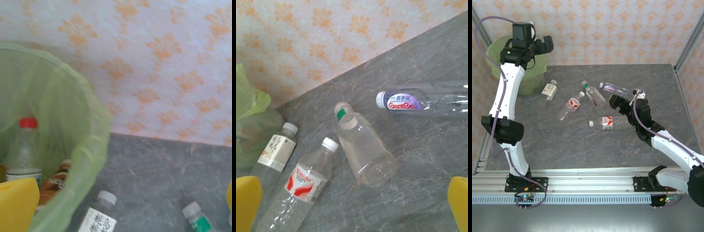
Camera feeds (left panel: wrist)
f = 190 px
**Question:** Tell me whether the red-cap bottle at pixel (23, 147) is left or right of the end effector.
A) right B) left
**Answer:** B

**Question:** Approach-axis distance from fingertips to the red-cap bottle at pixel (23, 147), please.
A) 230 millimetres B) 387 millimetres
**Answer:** A

